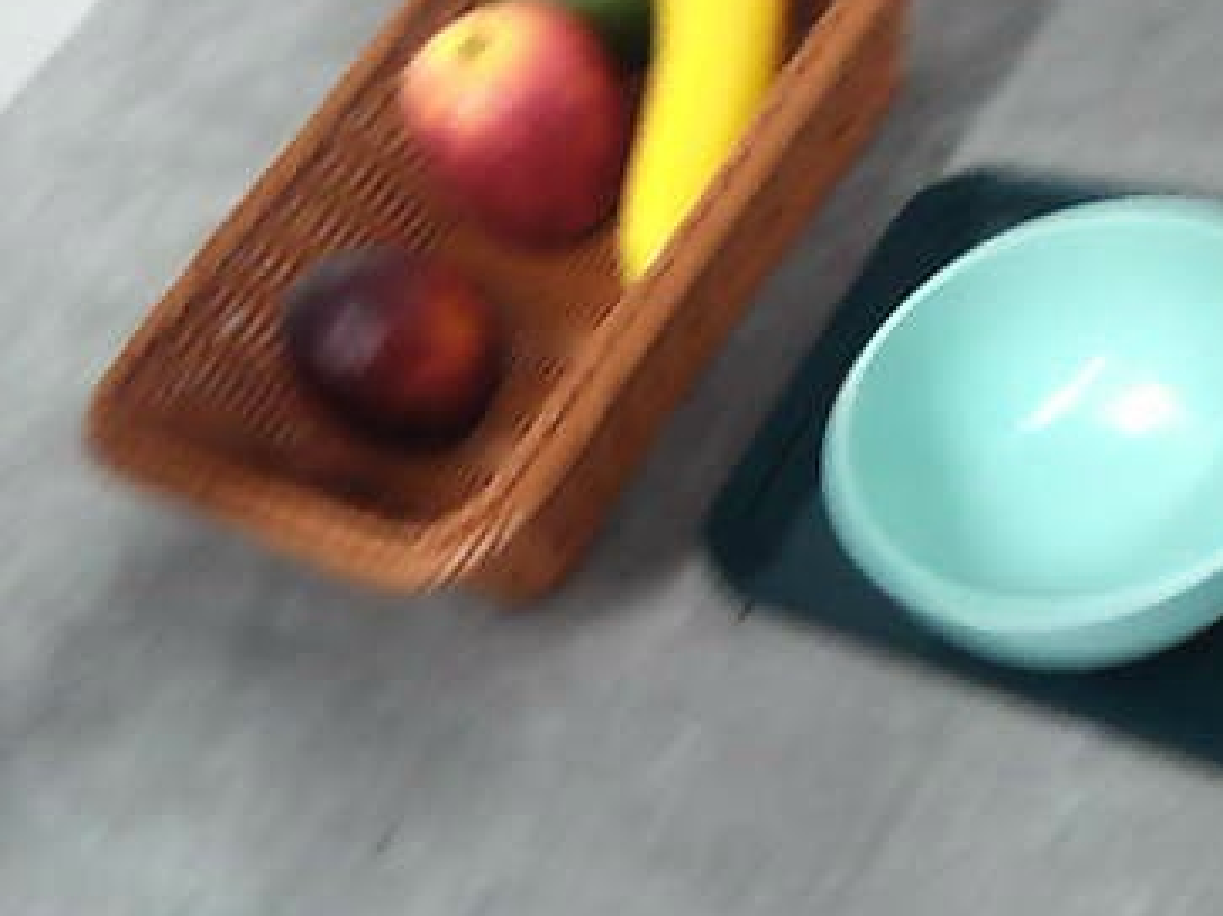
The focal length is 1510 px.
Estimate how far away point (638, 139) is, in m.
0.52
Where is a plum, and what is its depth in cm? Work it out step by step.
Position in the image: (395, 338)
Endpoints: (285, 309), (496, 379)
Size in the image = sqrt((496 - 285)^2 + (379 - 309)^2) = 222 px
Physical size: about 6.8 cm
Depth = focal length * physical size / size in the image = 1510 * 6.8 / 222 = 46.3 cm
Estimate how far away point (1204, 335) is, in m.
0.39
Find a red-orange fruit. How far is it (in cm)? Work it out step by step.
Position in the image: (517, 109)
Endpoints: (431, 187), (613, 65)
Size in the image = sqrt((613 - 431)^2 + (187 - 65)^2) = 219 px
Physical size: about 7.3 cm
Depth = focal length * physical size / size in the image = 1510 * 7.3 / 219 = 50.3 cm
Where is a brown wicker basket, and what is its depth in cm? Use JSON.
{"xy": [496, 516], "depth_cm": 40.8}
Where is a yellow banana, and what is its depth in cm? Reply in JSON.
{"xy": [702, 25], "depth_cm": 47.6}
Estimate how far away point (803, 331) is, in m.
0.49
